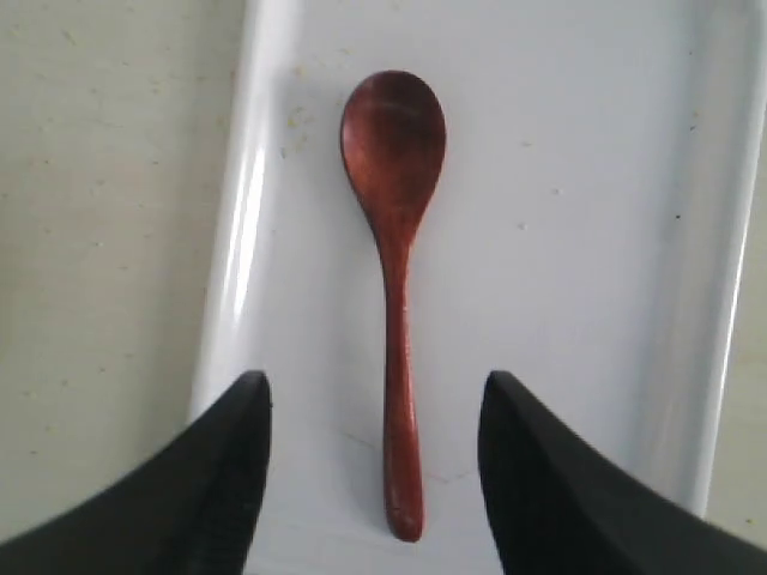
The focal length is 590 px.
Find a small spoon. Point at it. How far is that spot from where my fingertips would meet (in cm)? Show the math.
Where the fingertips would meet: pixel (378, 417), depth ≈ 12.0 cm
Small spoon: pixel (398, 300), depth ≈ 23.8 cm
Ahead = object depth − fingertip depth = 23.8 − 12.0 = 11.8 cm
Right of the fingertips ≈ 0.7 cm
Down from the fingertips ≈ -1.6 cm
Distance = √(ahead² + right² + down²) = √(11.8² + 0.7² + (-1.6)²) = 11.9 cm
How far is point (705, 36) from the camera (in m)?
0.233
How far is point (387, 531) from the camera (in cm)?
23.9
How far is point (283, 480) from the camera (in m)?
0.245
